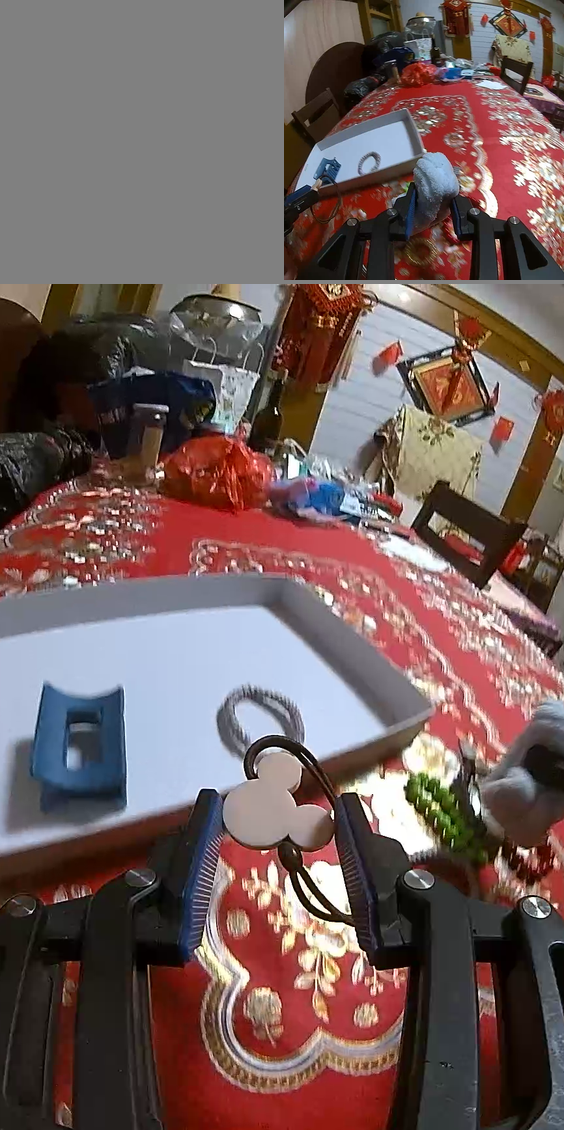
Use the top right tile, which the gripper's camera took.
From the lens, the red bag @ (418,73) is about 681 mm away.
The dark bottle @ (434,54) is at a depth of 838 mm.
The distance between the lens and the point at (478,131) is 300 mm.
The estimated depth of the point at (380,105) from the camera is 567 mm.
